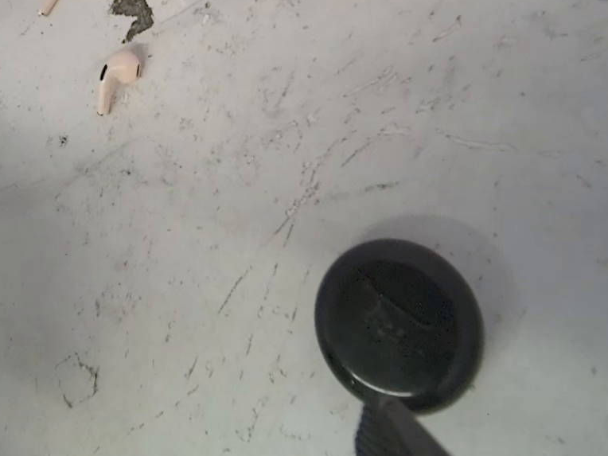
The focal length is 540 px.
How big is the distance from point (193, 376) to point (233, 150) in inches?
3.42

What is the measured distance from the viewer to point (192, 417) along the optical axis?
0.220m

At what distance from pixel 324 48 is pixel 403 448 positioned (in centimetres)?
16.3

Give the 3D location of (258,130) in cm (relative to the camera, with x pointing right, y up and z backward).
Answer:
(-2.0, 3.8, -22.6)

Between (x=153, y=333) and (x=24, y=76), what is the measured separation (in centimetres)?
16.1

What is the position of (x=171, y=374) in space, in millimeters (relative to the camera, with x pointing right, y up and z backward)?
(-55, -55, -225)

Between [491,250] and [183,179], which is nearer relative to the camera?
[491,250]

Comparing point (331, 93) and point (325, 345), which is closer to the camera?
point (325, 345)

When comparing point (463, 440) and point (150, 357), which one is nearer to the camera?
point (463, 440)

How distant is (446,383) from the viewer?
0.587 ft

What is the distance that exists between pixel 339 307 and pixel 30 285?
6.25 inches

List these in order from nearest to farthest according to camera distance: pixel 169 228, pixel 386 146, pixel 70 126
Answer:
pixel 386 146 < pixel 169 228 < pixel 70 126

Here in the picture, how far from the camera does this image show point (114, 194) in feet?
0.800

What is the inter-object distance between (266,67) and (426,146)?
0.234ft

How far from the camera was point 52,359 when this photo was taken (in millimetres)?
243

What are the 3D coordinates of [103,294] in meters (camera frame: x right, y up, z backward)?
(-0.092, -0.029, -0.239)

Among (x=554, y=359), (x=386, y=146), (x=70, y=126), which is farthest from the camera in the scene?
(x=70, y=126)

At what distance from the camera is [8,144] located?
27.1 cm

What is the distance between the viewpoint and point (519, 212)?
0.196 meters

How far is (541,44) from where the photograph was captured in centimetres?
19.9

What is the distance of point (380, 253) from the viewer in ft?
0.617

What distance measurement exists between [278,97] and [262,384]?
0.344 ft

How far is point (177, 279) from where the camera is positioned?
229 millimetres
